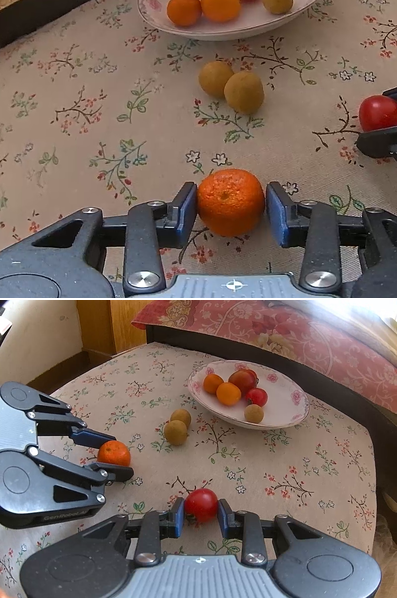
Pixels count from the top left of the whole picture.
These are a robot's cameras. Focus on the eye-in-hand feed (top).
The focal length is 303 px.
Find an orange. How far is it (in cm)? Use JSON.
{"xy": [230, 201], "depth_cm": 13.5}
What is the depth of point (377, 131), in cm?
15.4
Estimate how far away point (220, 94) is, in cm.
20.8
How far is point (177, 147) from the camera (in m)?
0.20
